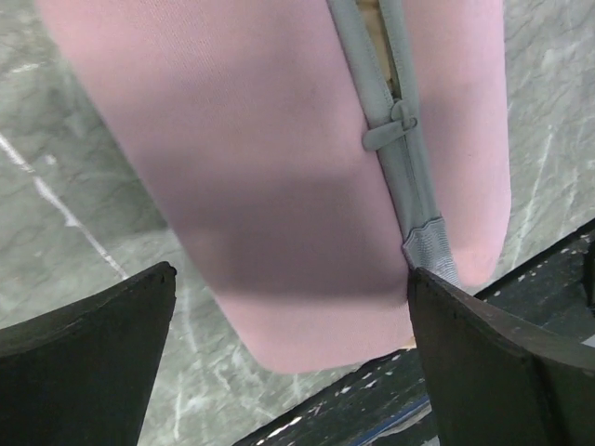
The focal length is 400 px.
Input: Find the depth of the spot at (286, 366). Reply in plain English.
Output: Depth: 0.170m.
Input: Is the gap between the camera and the spot at (37, 367) smaller than 0.1m? Return a boolean.
Output: true
Input: how far the spot at (249, 143) from the spot at (390, 280)
Reply in plain English.
Output: Roughly 0.072m.
Input: How far off is the spot at (293, 427) from whoever took this picture? Reply in plain English.
Output: That's 0.258m.
Input: How far from the camera would you say the spot at (249, 143) is? Reply in plain English.
Output: About 0.122m from the camera.
